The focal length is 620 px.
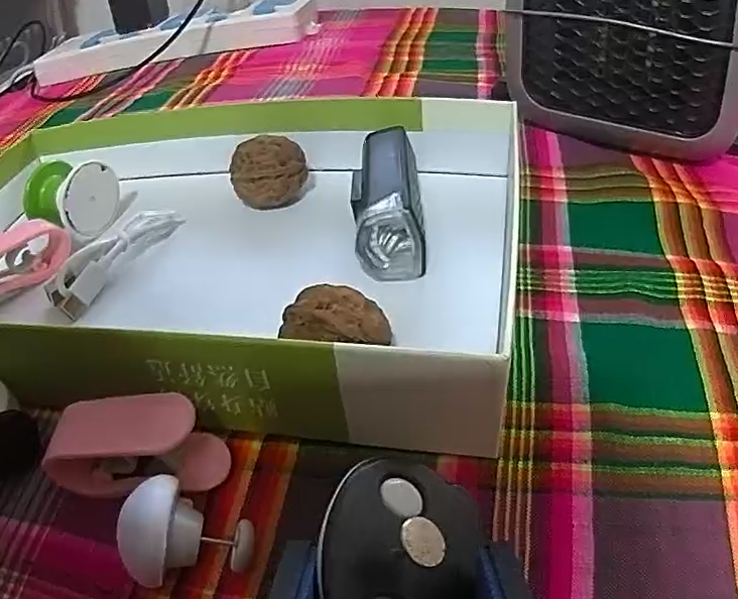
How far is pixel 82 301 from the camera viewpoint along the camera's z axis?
0.676ft

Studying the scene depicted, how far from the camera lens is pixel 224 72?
16.07 inches

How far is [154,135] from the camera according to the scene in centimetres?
26.9

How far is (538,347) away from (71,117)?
1.218ft

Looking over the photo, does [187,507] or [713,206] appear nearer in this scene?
[187,507]

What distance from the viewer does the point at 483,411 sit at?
0.136 meters

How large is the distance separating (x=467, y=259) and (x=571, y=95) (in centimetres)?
11.4

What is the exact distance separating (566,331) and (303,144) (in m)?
0.138

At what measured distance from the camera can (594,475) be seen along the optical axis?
14.2 centimetres

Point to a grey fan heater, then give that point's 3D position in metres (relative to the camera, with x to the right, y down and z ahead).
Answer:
(634, 16), at (0.110, -0.125, 0.230)

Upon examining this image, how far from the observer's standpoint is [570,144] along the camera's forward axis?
277 millimetres

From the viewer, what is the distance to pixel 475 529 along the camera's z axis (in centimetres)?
12.0

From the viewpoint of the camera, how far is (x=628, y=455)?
145 mm

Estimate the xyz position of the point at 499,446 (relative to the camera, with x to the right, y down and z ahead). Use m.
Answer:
(0.032, 0.035, 0.144)

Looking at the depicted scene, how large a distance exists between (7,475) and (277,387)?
0.093 m

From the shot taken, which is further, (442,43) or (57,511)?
(442,43)

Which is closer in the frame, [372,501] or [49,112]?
[372,501]

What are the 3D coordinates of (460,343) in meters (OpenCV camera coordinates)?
(0.026, 0.012, 0.179)

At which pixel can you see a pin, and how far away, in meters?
(155, 525), 0.117 meters
